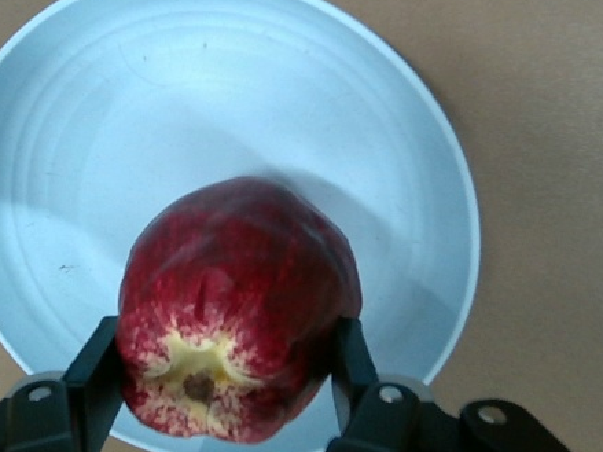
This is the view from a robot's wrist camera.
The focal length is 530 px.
Query: Any idea how wide the dark red apple near (241, 278) is?
(a) 0.105m
(b) 0.061m
(c) 0.180m
(d) 0.036m
Result: b
Query: What depth would a depth sensor at the camera report for the plate near (162, 83)?
(a) 0.394m
(b) 0.202m
(c) 0.103m
Result: b
Query: Guess how far the dark red apple near (241, 278) is from the lens.
(a) 0.073m
(b) 0.251m
(c) 0.135m
Result: c
